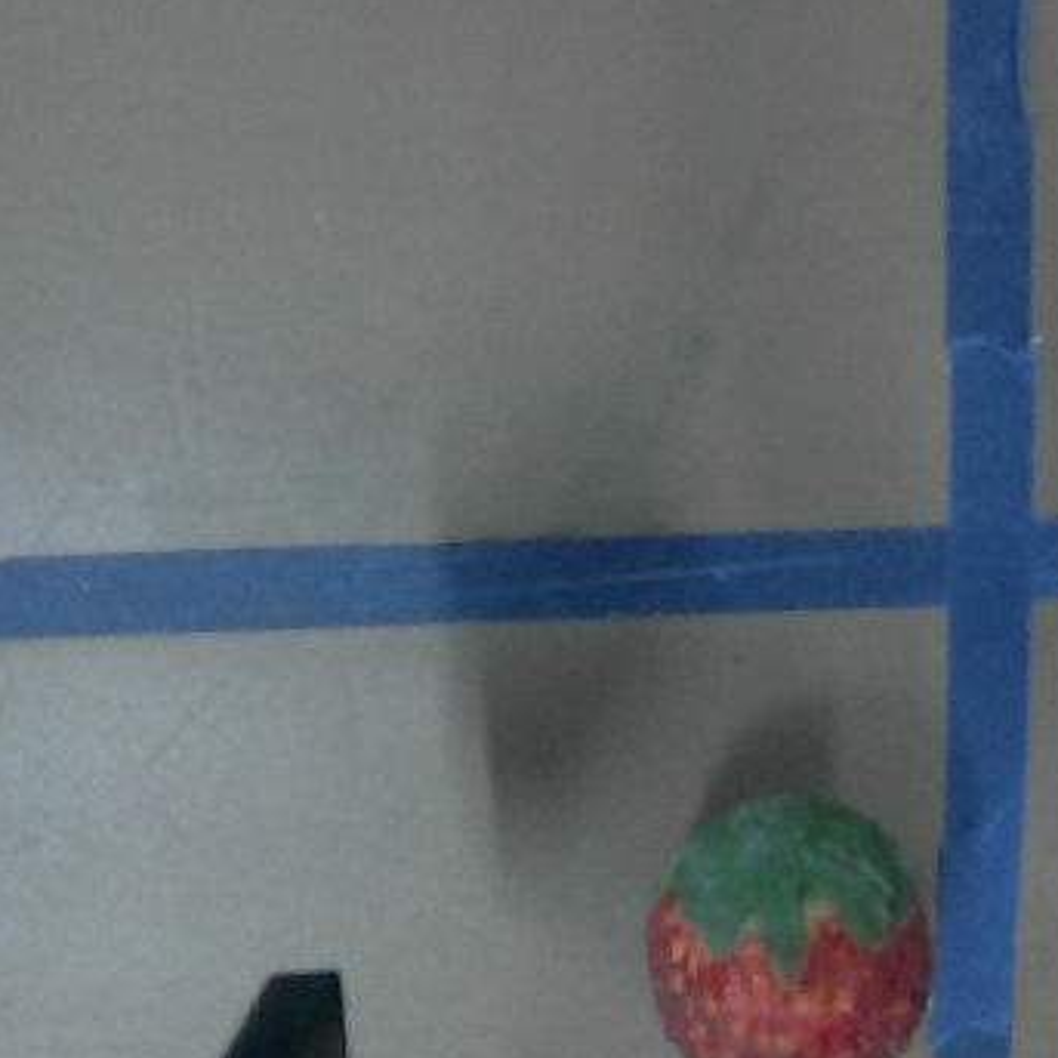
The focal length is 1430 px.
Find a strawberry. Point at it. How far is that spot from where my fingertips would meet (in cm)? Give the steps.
Where the fingertips would meet: at (773, 999), depth ≈ 16.0 cm
Strawberry: at (788, 926), depth ≈ 15.0 cm
Ahead = object depth − fingertip depth = 15.0 − 16.0 = -1.0 cm
Right of the fingertips ≈ 0.1 cm
Down from the fingertips ≈ -1.1 cm
Distance = √(ahead² + right² + down²) = √((-1.0)² + 0.1² + (-1.1)²) = 1.5 cm
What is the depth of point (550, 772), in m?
0.173
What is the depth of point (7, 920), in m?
0.173
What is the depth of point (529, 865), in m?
0.175
